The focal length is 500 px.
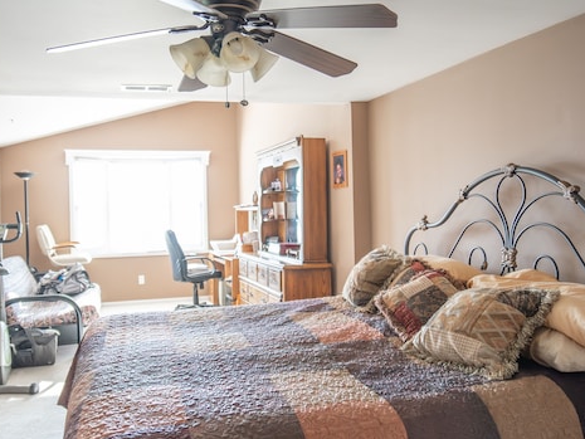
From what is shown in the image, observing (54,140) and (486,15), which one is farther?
(54,140)

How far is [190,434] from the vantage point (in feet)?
4.51

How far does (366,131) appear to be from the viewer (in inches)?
165

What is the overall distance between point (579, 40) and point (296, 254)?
114 inches

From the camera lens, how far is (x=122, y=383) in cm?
175

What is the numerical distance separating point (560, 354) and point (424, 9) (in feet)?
4.90

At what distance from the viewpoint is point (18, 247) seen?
637 cm

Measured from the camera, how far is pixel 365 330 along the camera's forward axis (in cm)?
246

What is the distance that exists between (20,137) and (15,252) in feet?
4.96

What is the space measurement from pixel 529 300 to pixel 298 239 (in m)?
2.87

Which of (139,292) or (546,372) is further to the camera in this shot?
(139,292)

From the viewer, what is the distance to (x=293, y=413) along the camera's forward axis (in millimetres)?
1503

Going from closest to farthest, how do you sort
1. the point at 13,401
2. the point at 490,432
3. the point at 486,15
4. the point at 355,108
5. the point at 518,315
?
the point at 490,432
the point at 518,315
the point at 486,15
the point at 13,401
the point at 355,108

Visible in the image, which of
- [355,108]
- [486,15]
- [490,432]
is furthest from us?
[355,108]

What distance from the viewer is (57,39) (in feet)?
8.01

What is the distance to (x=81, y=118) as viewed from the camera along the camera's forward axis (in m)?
5.88

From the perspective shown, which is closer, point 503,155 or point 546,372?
point 546,372

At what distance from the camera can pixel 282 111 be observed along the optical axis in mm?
5687

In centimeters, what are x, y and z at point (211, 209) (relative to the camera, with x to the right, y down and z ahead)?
(-118, -15, 724)

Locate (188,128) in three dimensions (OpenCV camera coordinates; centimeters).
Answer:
(-150, -130, 706)

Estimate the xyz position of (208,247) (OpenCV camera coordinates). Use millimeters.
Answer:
(-1222, 398, 7189)

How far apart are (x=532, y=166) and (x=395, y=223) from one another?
136 centimetres

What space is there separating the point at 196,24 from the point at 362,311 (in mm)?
1720
